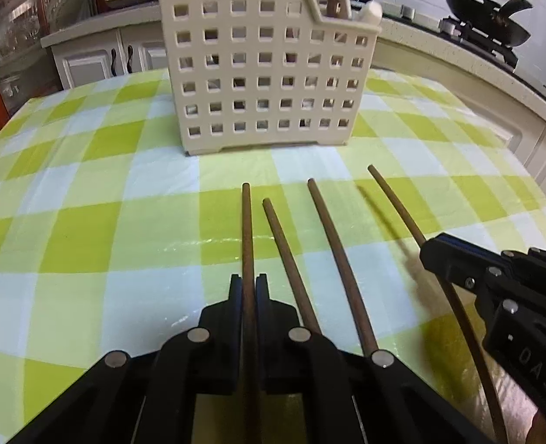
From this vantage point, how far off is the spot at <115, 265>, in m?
Estimated at 0.136 m.

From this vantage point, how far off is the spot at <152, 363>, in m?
Estimated at 0.070 m.

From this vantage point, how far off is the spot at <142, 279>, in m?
Estimated at 0.133 m.

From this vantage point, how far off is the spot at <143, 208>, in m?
Estimated at 0.164 m.

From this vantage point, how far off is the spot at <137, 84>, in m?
Estimated at 0.298 m.

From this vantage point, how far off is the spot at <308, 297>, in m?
Estimated at 0.134 m.

